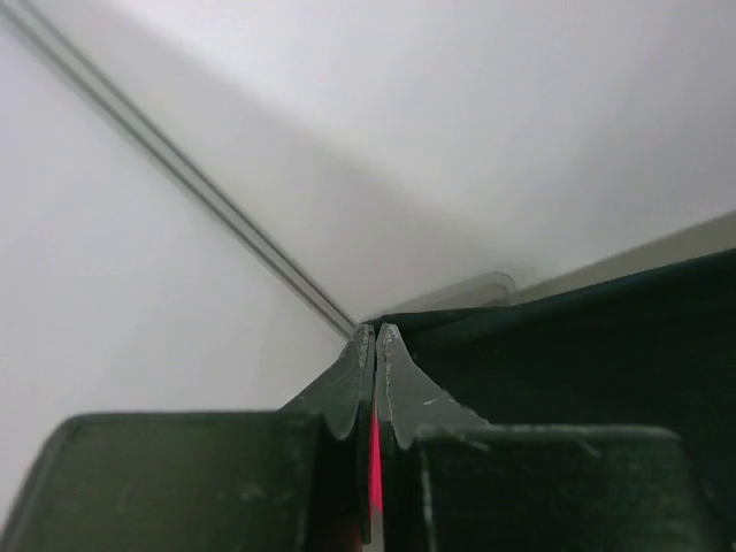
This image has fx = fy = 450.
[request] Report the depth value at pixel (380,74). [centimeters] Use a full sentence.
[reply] From the look of it, pixel (380,74) is 53.0 centimeters from the camera.
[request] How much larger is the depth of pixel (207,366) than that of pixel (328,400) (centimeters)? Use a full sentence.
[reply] Pixel (207,366) sits deeper in the scene than pixel (328,400), by 45.8 centimeters.
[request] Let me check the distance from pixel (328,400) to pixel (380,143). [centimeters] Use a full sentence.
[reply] The estimated distance from pixel (380,143) to pixel (328,400) is 54.9 centimeters.
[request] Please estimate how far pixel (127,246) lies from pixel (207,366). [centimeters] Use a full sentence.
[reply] The real-world distance between pixel (127,246) and pixel (207,366) is approximately 16.7 centimeters.
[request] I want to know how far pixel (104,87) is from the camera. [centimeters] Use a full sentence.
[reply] In camera coordinates, pixel (104,87) has a depth of 52.1 centimeters.
